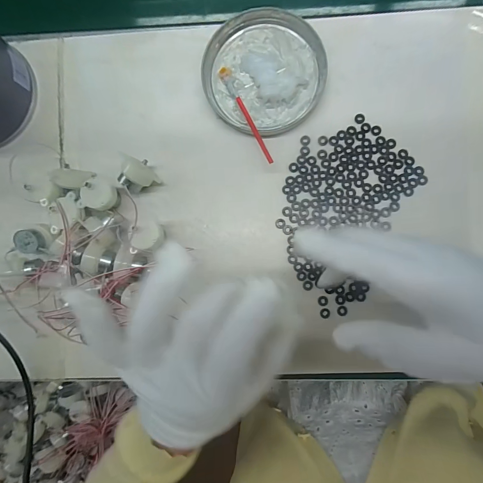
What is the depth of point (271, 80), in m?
0.296
